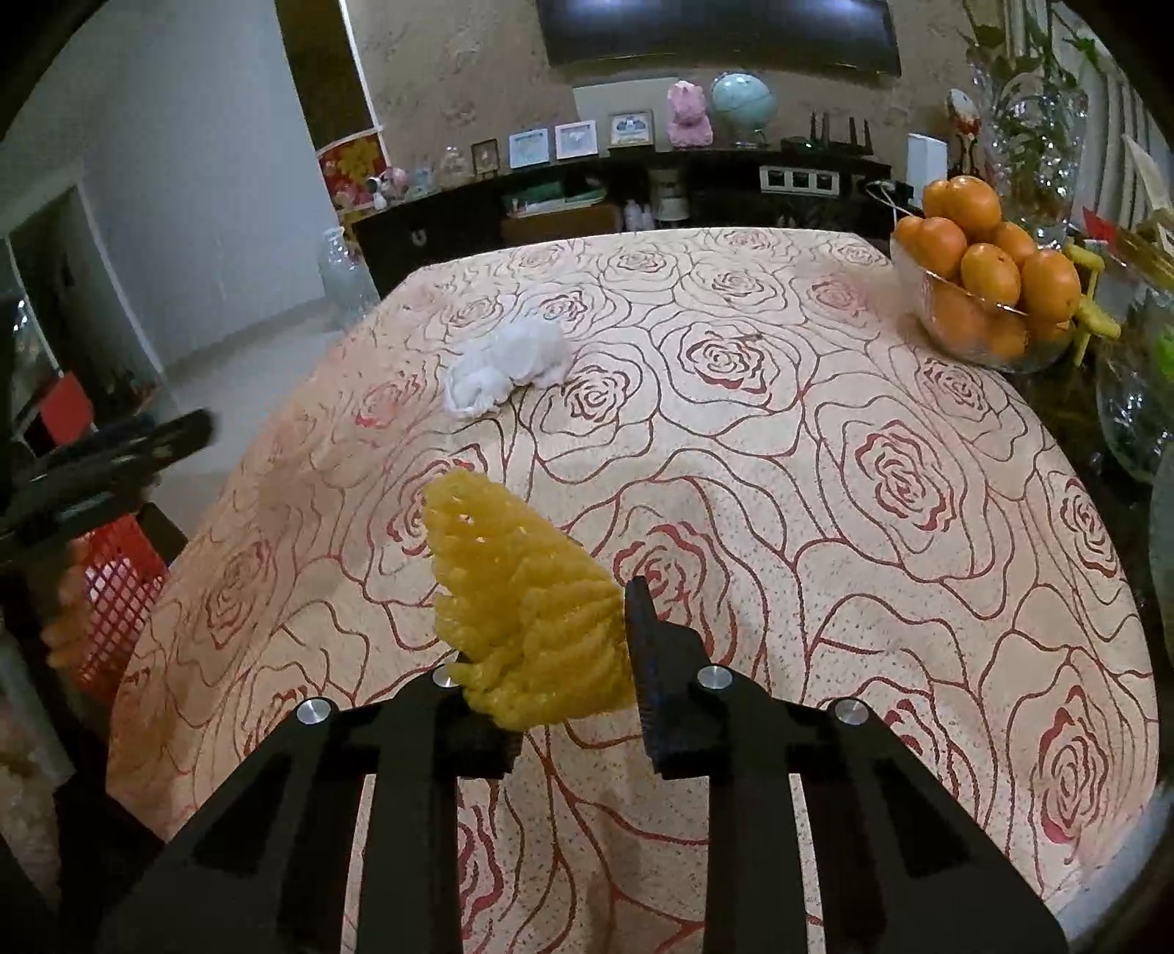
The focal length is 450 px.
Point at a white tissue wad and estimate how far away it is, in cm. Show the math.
Position in the image: (507, 360)
Endpoints: (445, 388), (565, 339)
Apparent span = √((565 - 445)² + (388 - 339)²) = 130 px
Real span ≈ 8.2 cm
Depth = focal length × real span / apparent span = 450 × 8.2 / 130 = 28.4 cm
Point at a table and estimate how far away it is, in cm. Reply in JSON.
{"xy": [844, 478], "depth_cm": 20.2}
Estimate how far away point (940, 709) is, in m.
0.115
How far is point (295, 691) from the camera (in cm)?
16.9
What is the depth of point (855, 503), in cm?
19.1
